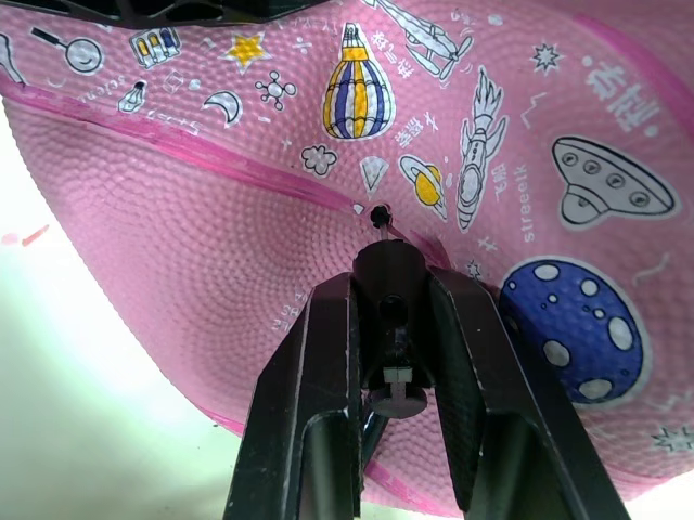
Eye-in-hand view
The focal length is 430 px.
<question>What depth does the camera see the point at x=231, y=374 at? Report lengths in centimetres. A rough figure will do. Spell it out.</question>
<answer>Ten centimetres</answer>
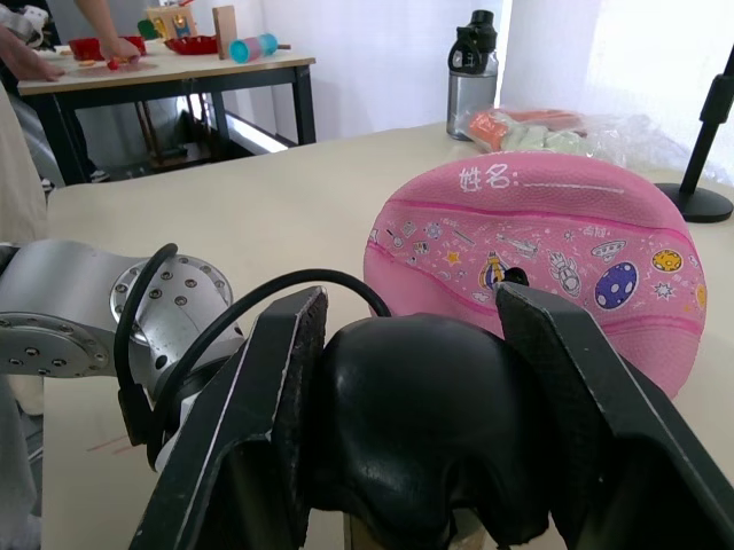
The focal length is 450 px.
<question>What depth does the camera see the point at x=439, y=185 at? Report lengths in centimetres. A rough figure will do. Spell it out.</question>
<answer>Twenty-six centimetres</answer>
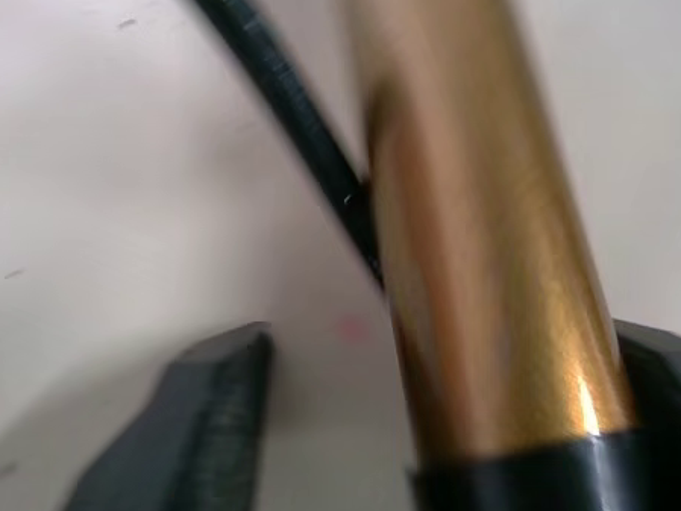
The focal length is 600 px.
<question>What depth does the camera see the point at x=492, y=361 at? Report lengths in centimetres. A rough figure will do. Spell it out.</question>
<answer>Seven centimetres</answer>
